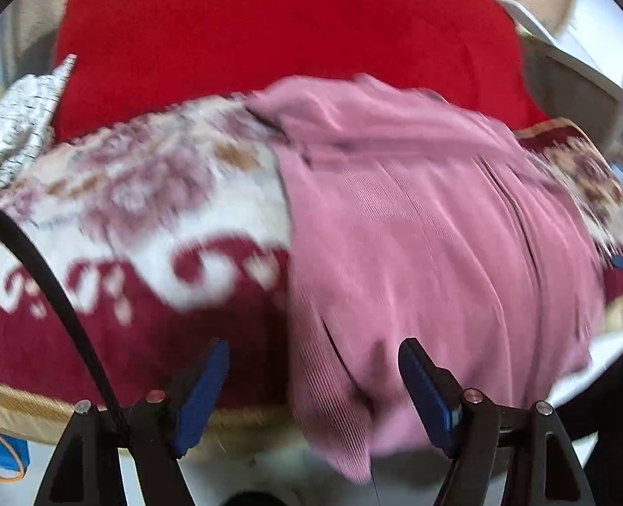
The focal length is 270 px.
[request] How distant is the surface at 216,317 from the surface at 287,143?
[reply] 190 millimeters.
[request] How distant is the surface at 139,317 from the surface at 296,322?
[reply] 103 millimeters.
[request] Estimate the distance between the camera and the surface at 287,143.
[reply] 263 millimeters.
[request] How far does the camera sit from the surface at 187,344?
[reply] 141 millimeters.
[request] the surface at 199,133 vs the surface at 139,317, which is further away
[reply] The surface at 199,133.
